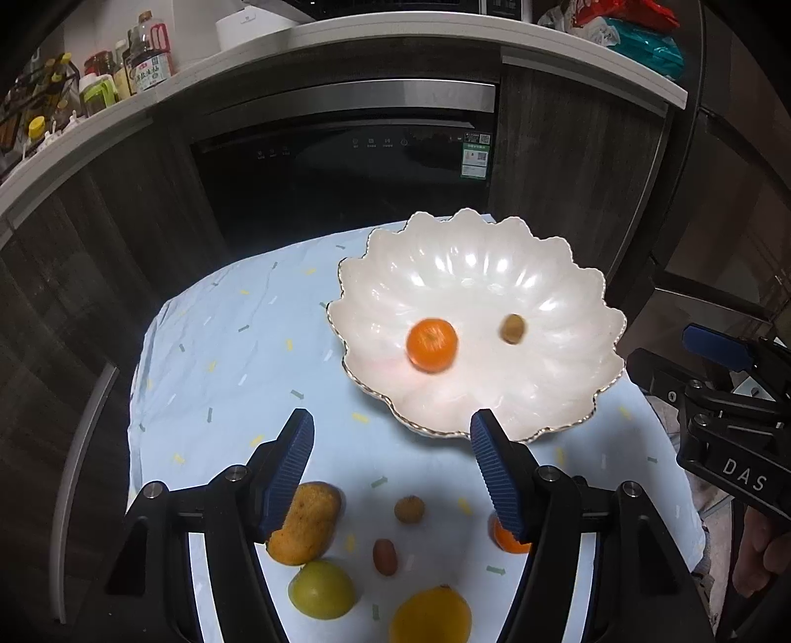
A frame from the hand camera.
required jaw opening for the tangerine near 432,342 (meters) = 0.046
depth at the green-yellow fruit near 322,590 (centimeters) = 14.2
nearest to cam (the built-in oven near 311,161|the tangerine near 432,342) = tangerine
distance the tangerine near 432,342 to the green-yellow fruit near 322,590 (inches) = 8.5
